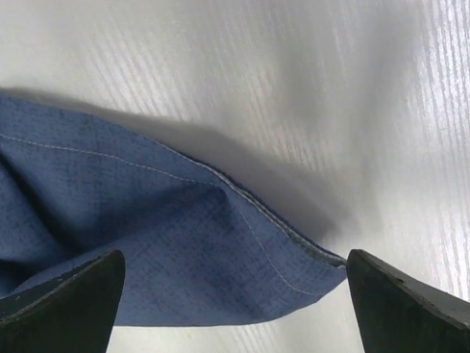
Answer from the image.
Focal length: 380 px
In the pointing direction, the distance still to close between the jaws and the cloth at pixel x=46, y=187 is 58 mm.
Compared with the fingertips, the cloth sits off to the side by 103 mm to the left.
